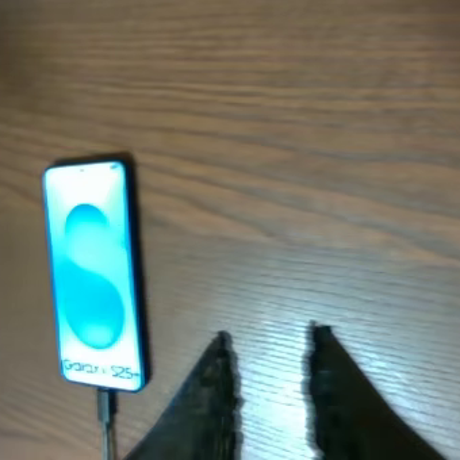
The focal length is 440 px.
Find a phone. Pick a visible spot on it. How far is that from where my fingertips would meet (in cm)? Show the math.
Where the fingertips would meet: pixel (256, 375), depth ≈ 9.5 cm
Phone: pixel (91, 191), depth ≈ 29.8 cm
Ahead = object depth - fingertip depth = 29.8 - 9.5 = 20.3 cm
Right of the fingertips ≈ -11.3 cm
Down from the fingertips ≈ -5.1 cm
Straight-line distance = sqrt(ahead^2 + right^2 + down^2) = sqrt(20.3^2 + (-11.3)^2 + (-5.1)^2) = 23.8 cm
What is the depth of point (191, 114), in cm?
27.4
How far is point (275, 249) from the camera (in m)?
0.26
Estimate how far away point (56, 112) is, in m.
0.31
